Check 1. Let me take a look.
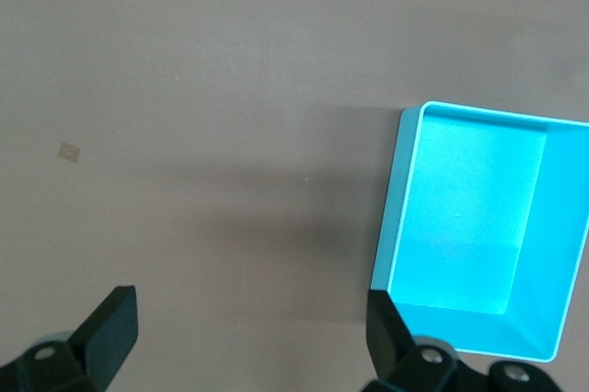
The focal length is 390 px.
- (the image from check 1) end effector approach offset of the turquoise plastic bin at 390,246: 13.8 inches
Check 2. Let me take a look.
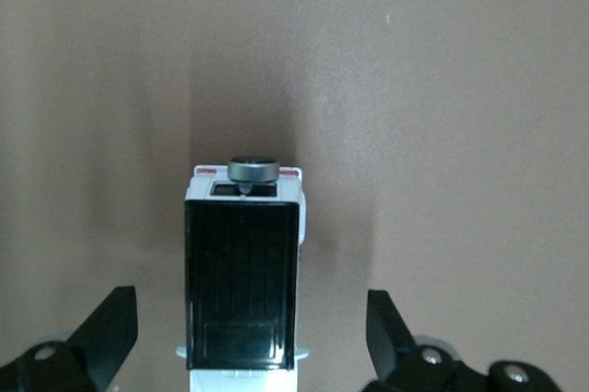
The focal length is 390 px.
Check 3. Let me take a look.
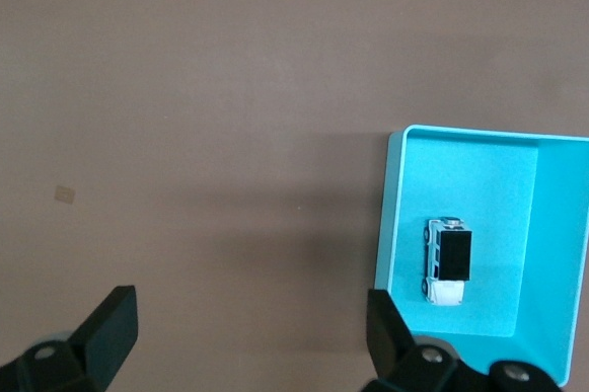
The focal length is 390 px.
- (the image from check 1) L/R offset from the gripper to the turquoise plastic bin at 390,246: right 6.3 inches
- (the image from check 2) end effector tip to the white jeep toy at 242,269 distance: 1.3 inches
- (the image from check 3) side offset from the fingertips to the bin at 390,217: right 6.2 inches
